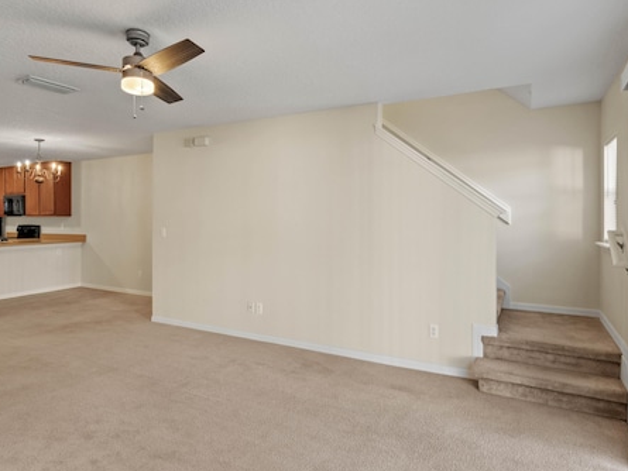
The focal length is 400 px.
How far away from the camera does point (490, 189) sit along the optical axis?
493 centimetres

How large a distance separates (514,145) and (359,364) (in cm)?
314

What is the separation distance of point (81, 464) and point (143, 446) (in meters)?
0.35

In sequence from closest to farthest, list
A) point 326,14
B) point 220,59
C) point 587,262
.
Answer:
point 326,14, point 220,59, point 587,262

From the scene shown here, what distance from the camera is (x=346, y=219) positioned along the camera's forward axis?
4.28 metres

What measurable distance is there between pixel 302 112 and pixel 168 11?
2.33m

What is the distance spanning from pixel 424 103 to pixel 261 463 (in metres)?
4.59

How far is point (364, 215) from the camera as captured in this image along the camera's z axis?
13.7 feet

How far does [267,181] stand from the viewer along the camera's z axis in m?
4.68

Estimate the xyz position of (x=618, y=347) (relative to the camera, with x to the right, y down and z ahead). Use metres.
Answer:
(2.51, 0.92, 3.45)

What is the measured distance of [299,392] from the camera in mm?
3414

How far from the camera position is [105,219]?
7.77 m

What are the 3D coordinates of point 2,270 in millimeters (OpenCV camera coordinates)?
(-5629, 613, 6898)

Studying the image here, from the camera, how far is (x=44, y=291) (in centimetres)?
753

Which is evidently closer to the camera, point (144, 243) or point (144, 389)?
point (144, 389)

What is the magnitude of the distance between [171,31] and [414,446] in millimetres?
3091

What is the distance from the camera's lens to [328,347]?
442 cm

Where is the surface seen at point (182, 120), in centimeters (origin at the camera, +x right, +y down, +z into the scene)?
(-162, -142, 471)

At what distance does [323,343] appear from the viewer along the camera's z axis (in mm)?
4439

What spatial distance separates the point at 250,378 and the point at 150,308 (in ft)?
11.2

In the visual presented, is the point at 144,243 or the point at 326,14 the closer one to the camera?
the point at 326,14

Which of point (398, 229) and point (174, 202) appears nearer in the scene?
point (398, 229)

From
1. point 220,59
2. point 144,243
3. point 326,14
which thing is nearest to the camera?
point 326,14
